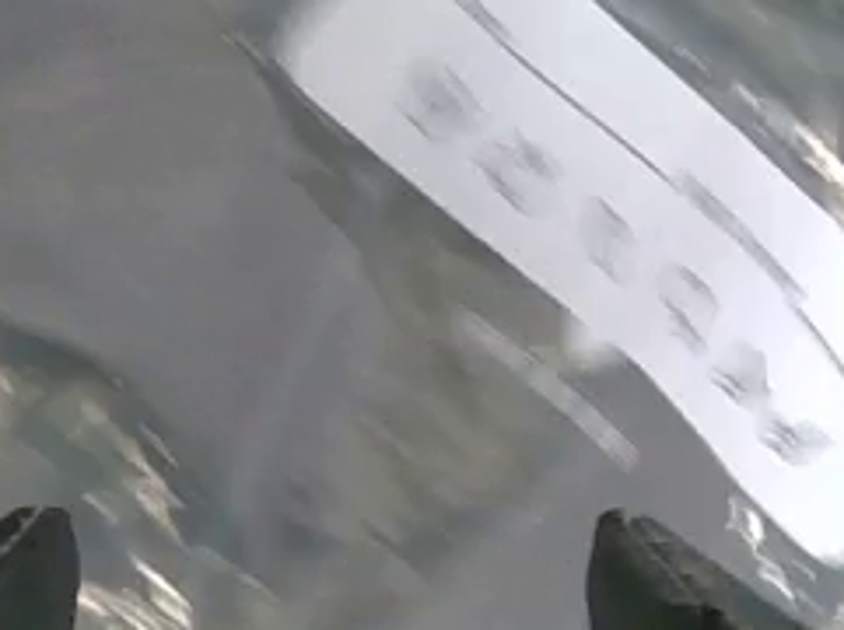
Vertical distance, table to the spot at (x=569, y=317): 0.0 in.
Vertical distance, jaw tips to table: 2.2 in.
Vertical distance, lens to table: 7.8 in.
